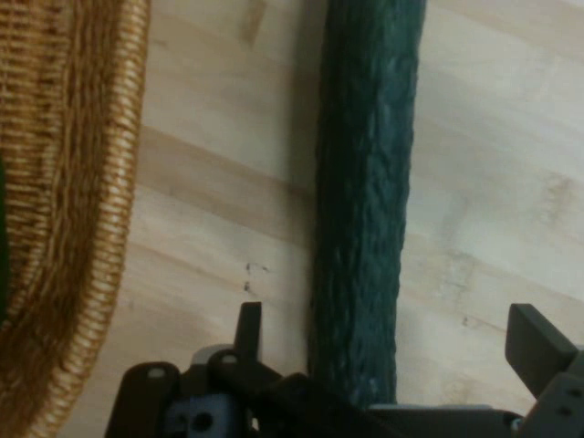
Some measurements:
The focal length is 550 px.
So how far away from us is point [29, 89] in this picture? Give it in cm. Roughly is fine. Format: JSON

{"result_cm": 24}

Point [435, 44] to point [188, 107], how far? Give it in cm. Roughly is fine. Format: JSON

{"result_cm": 12}

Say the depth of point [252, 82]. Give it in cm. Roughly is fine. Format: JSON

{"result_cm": 26}

